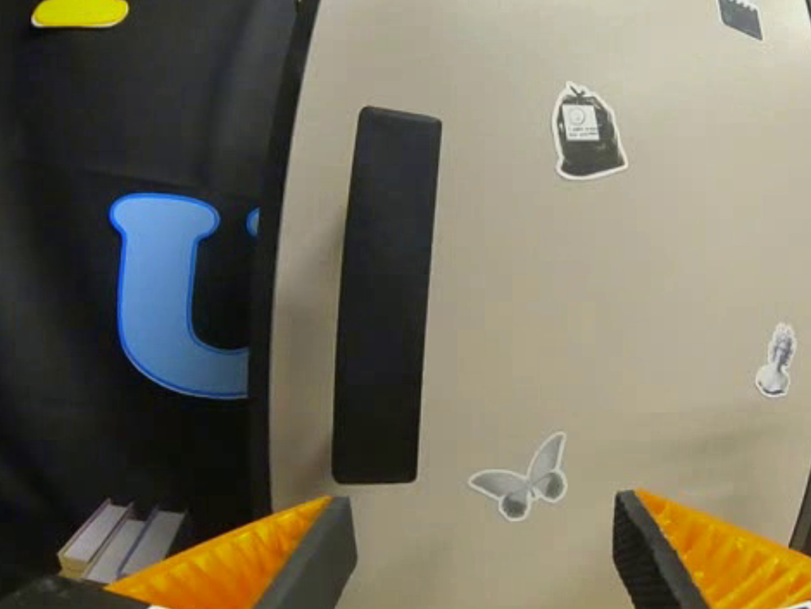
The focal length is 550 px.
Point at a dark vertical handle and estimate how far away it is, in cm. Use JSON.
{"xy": [396, 135], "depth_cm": 28.2}
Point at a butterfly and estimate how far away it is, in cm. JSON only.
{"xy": [542, 480], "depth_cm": 27.7}
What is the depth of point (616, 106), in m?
0.31
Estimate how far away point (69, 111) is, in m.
0.64
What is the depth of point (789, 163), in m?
0.33
